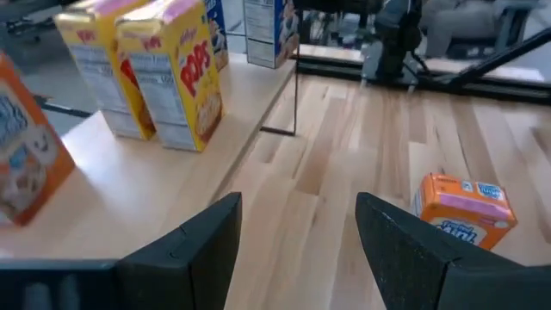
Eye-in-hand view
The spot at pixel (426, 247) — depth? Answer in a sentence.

The camera is separated from the spot at pixel (426, 247) by 2.5 inches.

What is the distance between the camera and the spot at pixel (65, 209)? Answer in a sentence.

Seen from the camera, the spot at pixel (65, 209) lies at a depth of 9.1 inches.

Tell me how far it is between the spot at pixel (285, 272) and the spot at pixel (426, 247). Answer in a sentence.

The estimated distance from the spot at pixel (426, 247) to the spot at pixel (285, 272) is 11.9 inches.

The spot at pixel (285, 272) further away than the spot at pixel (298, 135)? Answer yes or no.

no

